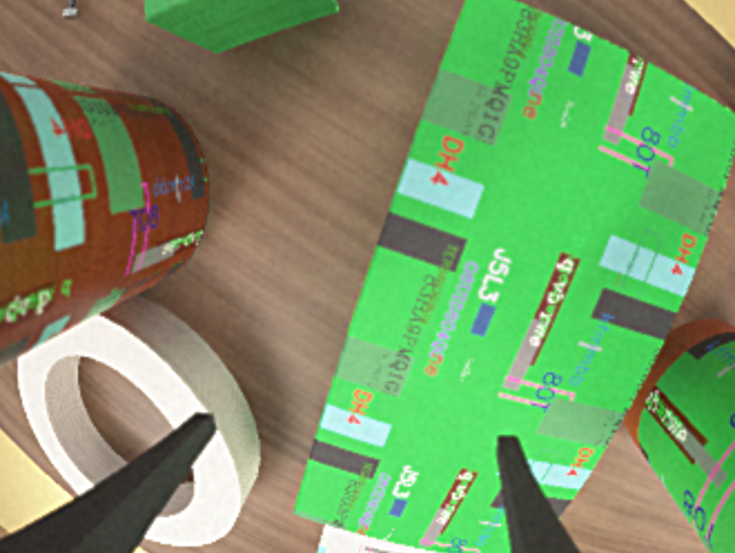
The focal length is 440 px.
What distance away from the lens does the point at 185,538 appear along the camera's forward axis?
0.156 m

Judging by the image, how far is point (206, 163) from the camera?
0.448 feet

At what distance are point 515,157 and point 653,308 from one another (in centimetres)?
5.9

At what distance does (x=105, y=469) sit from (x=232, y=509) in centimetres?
7.6

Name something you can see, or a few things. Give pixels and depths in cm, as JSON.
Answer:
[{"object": "can", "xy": [5, 221], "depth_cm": 5.7}, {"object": "bolt", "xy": [74, 12], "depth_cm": 12.4}, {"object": "box", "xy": [515, 279], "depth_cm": 10.7}]

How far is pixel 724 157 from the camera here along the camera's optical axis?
0.294ft

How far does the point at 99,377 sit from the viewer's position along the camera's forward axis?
0.553ft

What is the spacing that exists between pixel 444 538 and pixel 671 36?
0.623ft

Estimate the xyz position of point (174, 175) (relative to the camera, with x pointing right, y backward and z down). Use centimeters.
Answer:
(-5.5, -11.4, -2.7)

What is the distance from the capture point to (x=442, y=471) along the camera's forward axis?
12.6 centimetres

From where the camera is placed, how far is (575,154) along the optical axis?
97mm

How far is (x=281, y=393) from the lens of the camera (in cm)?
15.5

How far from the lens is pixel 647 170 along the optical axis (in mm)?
95

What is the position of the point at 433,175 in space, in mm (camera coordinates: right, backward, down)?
(16, -103, -24)
